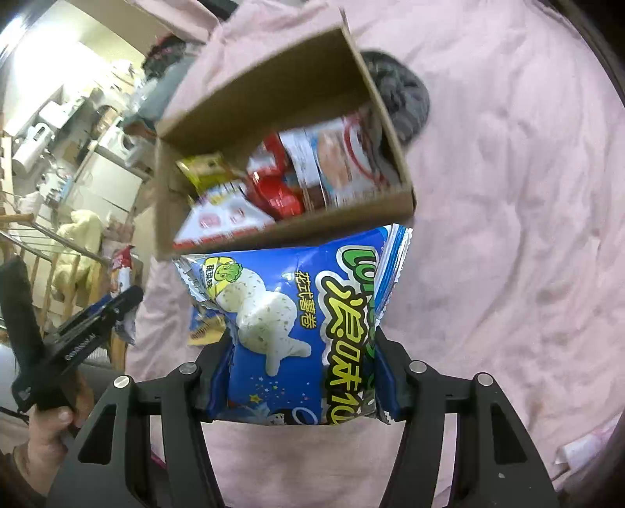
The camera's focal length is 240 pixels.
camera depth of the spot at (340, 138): 0.20 metres
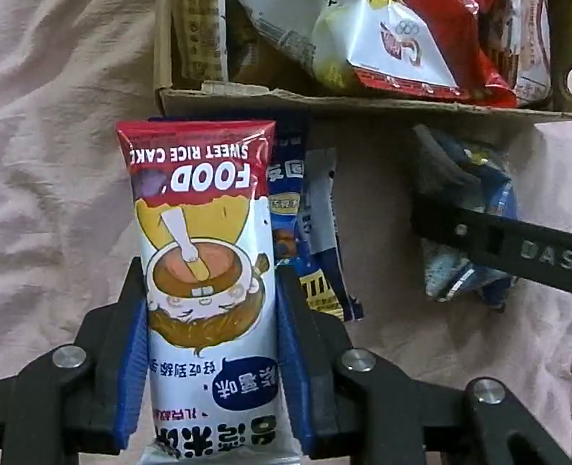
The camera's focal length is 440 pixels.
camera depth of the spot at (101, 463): 0.17 metres
